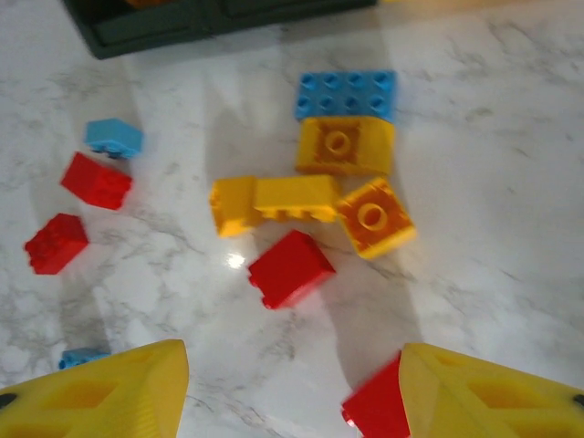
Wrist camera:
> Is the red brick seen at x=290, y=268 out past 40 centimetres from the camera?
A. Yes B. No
B
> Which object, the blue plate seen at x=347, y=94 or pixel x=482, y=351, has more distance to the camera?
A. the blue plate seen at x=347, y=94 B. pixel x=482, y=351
A
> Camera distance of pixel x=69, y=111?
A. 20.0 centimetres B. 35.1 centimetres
B
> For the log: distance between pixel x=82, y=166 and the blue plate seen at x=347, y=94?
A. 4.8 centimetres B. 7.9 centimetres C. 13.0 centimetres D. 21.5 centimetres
D
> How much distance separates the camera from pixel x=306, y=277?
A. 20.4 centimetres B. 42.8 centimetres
A
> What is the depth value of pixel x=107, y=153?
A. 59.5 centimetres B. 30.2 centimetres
B
